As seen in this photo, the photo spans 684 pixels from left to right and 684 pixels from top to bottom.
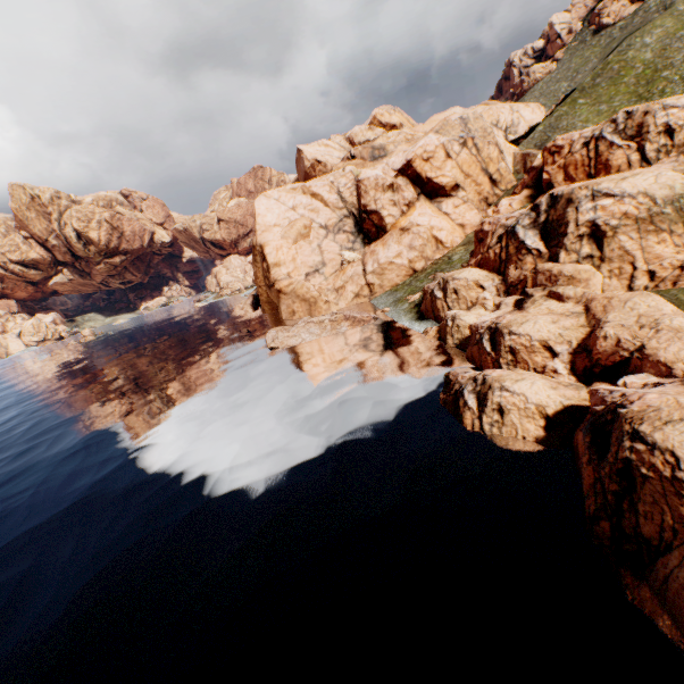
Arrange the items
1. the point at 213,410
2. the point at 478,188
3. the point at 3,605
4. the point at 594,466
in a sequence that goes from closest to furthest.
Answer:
the point at 594,466 → the point at 3,605 → the point at 213,410 → the point at 478,188

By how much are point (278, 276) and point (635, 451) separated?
5081 centimetres

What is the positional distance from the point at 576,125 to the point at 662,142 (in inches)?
1111

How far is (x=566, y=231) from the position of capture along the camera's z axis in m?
25.1

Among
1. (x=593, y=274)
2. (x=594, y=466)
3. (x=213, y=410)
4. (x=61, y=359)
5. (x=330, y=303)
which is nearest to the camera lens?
(x=594, y=466)

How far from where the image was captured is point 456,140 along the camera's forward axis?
191 feet

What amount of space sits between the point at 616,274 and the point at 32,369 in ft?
308

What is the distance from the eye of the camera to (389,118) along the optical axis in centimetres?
8014

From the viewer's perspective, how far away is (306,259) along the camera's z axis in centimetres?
5962

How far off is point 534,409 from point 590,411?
318 cm

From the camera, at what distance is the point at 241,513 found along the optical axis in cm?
1659

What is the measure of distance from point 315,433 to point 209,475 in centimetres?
629

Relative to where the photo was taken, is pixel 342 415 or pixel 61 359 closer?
pixel 342 415

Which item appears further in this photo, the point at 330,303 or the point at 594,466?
the point at 330,303

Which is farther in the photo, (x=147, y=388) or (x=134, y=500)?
(x=147, y=388)

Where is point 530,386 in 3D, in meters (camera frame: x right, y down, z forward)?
(8.88, 2.13, 17.13)

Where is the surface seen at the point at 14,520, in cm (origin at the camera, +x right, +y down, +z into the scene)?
(-1891, 1034, 2086)

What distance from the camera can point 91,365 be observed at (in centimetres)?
6091

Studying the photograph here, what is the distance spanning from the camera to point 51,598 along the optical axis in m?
14.6

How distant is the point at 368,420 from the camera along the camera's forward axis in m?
21.4

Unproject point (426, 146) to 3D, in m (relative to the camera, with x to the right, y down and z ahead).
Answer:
(13.20, -30.48, 56.99)

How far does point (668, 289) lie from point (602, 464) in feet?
53.5

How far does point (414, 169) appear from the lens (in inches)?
2253
